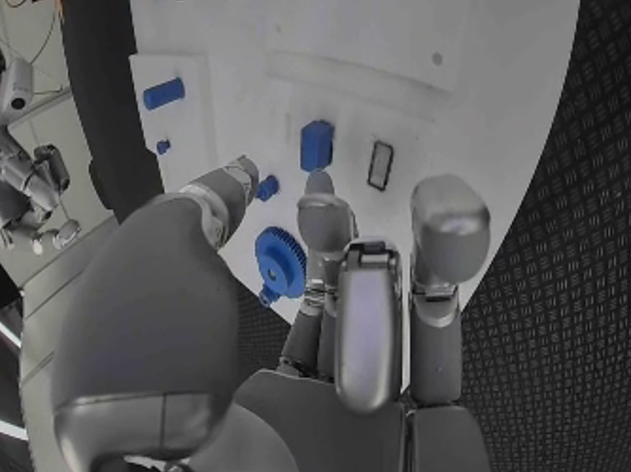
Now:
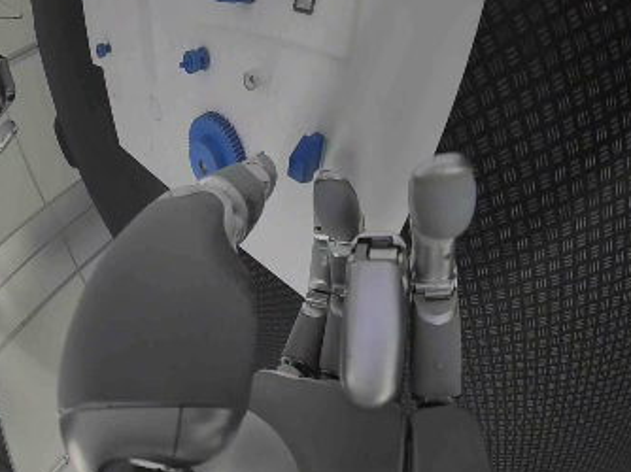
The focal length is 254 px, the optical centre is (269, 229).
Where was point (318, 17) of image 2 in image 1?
[389, 197]
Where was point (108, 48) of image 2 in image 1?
[168, 144]
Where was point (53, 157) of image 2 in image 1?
[87, 197]
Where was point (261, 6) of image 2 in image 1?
[337, 171]
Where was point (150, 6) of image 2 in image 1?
[214, 123]
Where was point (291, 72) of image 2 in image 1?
[359, 224]
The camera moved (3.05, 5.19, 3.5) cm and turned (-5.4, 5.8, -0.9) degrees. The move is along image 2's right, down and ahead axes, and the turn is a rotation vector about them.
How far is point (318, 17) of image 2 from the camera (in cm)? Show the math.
In image 1: (389, 197)
Lens distortion: too large to triangulate
Depth ≈ 10.1 cm
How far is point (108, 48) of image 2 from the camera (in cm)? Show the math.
In image 1: (168, 144)
Lens distortion: too large to triangulate
Depth ≈ 21.0 cm
